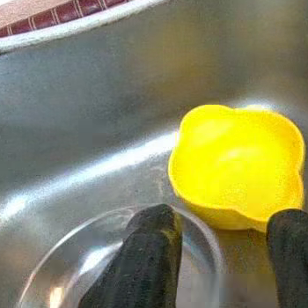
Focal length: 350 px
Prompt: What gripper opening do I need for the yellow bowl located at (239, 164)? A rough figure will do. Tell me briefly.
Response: I'd say 4 inches.

